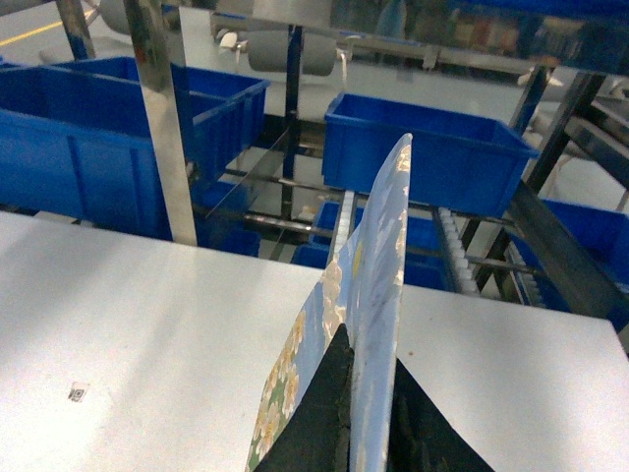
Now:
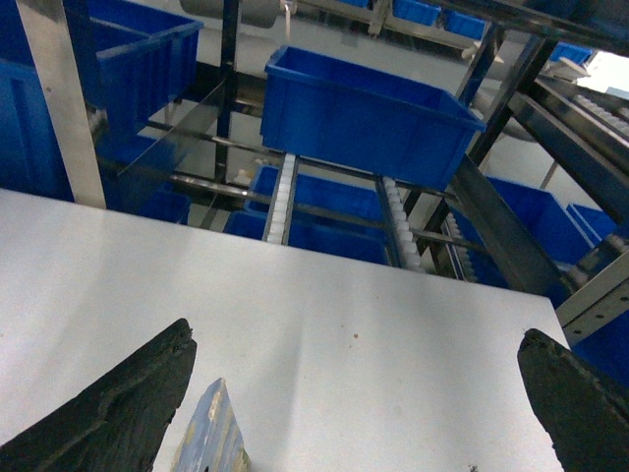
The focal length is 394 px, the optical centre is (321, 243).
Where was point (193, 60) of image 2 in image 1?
[261, 114]
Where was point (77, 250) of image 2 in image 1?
[176, 280]
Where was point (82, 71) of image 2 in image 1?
[184, 140]
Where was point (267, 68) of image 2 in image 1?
[326, 116]
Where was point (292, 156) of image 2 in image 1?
[351, 193]
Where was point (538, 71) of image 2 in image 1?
[595, 93]
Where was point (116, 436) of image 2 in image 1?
on the gripper
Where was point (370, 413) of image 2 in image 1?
hidden
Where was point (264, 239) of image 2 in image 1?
[327, 269]
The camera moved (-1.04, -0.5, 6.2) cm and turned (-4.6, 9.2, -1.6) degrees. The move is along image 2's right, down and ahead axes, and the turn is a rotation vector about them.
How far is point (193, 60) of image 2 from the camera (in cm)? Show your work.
Same point in image 1: (261, 114)
Lens distortion: small
Without the rotation = (261, 114) rotated by (4.6, -9.2, 1.6) degrees = (195, 69)
Shift in y = 69 - 60 = 9 px, too small to triangulate
Estimated depth ≈ 97.8 cm
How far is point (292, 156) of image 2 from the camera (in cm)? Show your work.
Same point in image 1: (351, 193)
Lens distortion: small
Without the rotation = (351, 193) rotated by (4.6, -9.2, 1.6) degrees = (289, 160)
Shift in y = 160 - 156 = 4 px, too small to triangulate
Estimated depth ≈ 84.2 cm
